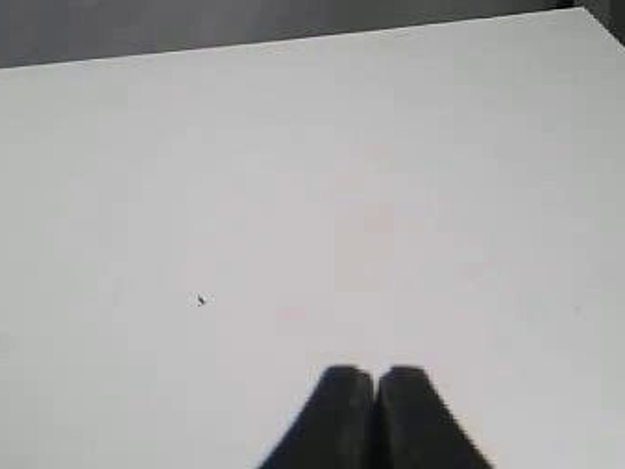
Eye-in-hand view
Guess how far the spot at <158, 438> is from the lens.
350 mm
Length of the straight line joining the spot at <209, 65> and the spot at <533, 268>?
284 mm
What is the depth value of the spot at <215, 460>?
338 mm
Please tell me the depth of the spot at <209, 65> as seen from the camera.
600 mm
